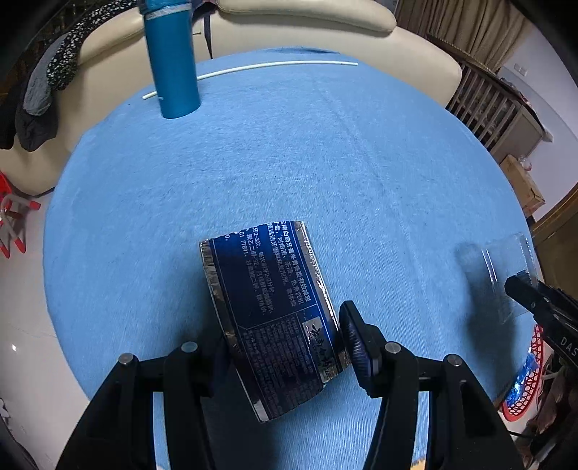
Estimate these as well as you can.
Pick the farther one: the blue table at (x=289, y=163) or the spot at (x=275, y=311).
The blue table
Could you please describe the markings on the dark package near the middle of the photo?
It is covered with lines of small, light-coloured printed text.
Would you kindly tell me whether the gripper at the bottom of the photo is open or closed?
It is closed around the item it is holding.
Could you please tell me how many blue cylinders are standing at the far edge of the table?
Just one.
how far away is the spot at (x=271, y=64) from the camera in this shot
Roughly 35.3cm
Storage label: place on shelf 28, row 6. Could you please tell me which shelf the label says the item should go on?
Shelf 28.
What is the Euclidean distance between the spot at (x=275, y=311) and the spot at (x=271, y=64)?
Roughly 49.7cm
